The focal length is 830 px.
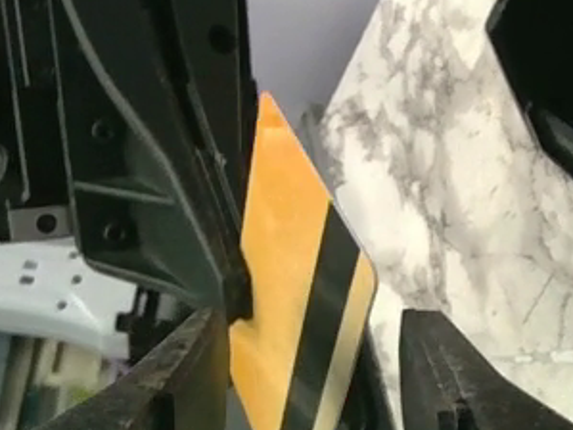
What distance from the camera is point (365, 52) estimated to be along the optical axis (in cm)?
70.6

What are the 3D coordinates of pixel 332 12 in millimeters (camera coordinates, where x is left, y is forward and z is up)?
(-43, 749, 182)

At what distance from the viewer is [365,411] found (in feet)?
1.70

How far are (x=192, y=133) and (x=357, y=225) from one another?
0.42 meters

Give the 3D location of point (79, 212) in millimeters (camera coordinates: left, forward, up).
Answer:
(59, 245, 1)

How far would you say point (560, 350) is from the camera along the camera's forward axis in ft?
1.19

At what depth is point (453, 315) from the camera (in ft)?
1.50

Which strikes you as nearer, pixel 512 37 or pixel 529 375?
pixel 512 37

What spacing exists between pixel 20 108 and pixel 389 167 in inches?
14.87

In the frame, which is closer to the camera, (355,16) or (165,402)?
(165,402)

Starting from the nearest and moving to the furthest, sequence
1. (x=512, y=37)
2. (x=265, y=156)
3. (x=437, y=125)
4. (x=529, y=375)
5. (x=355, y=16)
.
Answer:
(x=265, y=156)
(x=512, y=37)
(x=529, y=375)
(x=437, y=125)
(x=355, y=16)

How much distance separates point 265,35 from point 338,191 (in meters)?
0.17

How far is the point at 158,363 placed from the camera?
0.375 feet

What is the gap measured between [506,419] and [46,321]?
1.560 ft

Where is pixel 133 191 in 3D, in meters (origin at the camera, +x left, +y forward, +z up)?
(0.041, 0.227, 0.006)

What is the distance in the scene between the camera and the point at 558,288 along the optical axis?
375mm

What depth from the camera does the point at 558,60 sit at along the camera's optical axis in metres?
0.34

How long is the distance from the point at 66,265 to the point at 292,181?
0.41 meters

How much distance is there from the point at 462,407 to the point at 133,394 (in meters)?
0.04

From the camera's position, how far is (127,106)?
212 mm

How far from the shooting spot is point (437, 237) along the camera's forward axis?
19.66 inches

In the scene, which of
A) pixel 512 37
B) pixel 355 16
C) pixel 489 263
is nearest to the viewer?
pixel 512 37

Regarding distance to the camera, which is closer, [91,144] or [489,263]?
[91,144]
